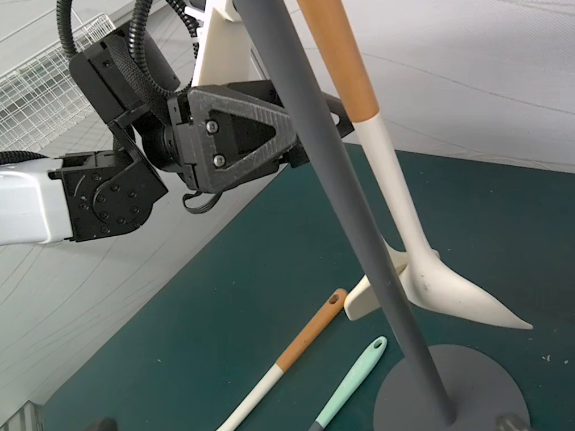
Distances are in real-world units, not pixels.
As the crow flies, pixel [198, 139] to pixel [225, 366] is 35.6 cm.
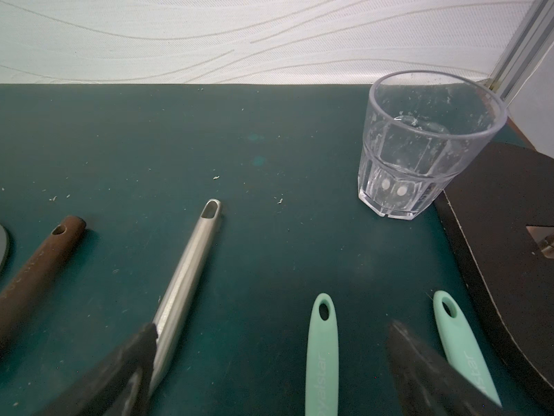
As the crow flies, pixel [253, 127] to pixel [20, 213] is 27.4 cm.
